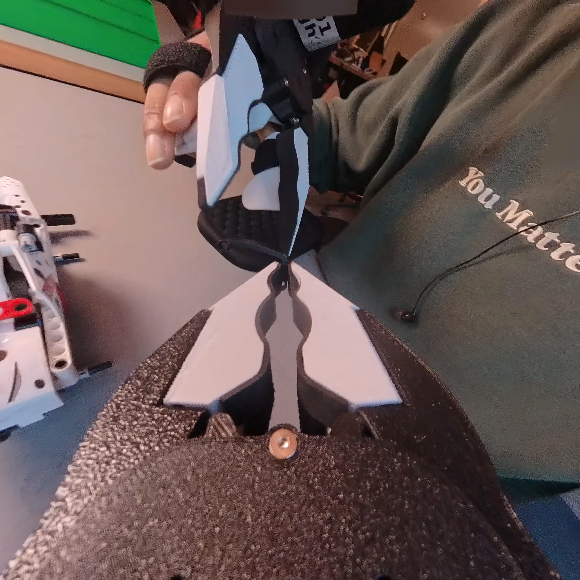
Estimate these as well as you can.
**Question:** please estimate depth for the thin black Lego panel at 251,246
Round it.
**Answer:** 0.17 meters.

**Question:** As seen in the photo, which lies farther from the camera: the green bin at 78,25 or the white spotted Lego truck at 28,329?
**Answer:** The green bin.

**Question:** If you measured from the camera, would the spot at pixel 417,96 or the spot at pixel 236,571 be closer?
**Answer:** The spot at pixel 236,571.

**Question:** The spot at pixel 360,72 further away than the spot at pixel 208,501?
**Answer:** Yes.

